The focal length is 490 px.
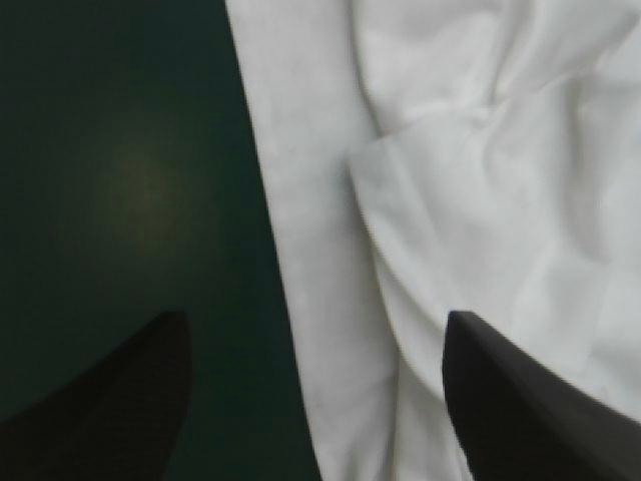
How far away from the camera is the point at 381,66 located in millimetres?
179

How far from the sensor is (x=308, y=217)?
0.20m

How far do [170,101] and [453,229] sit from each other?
0.380 ft

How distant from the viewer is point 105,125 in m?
0.19

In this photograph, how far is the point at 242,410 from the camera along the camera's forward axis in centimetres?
22.0

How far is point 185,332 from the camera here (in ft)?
0.38

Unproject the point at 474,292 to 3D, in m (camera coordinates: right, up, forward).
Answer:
(0.058, -0.028, 0.183)

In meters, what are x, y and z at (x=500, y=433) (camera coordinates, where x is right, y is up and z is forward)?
(0.033, -0.039, 0.090)

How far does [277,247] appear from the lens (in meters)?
0.20

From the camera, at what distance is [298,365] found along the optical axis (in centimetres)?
21.2

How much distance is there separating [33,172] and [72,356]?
0.08m

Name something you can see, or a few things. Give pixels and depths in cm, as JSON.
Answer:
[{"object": "T-shirt", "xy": [481, 200], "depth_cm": 18.0}]

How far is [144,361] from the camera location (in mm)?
92

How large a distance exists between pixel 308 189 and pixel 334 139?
0.86 inches

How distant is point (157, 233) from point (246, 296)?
0.04 m
